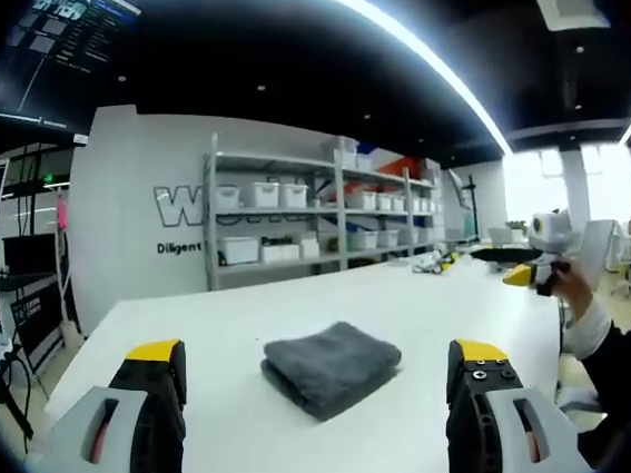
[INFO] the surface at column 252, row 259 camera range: 268.2 cm
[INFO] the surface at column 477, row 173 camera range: 511.8 cm
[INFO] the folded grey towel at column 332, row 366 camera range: 32.5 cm
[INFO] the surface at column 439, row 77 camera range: 254.5 cm
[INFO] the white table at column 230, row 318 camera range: 67.7 cm
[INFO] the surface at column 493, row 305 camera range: 56.9 cm
